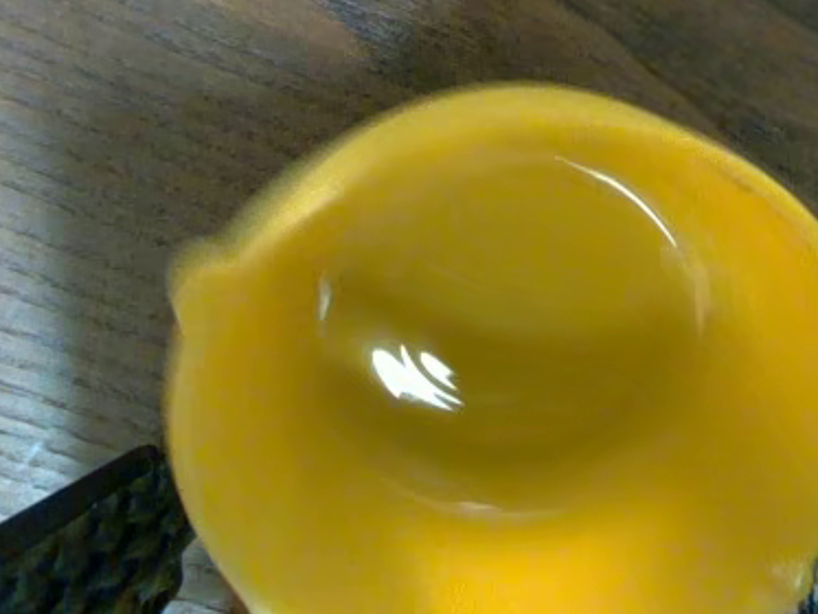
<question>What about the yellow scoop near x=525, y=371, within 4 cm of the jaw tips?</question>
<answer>Yes.</answer>
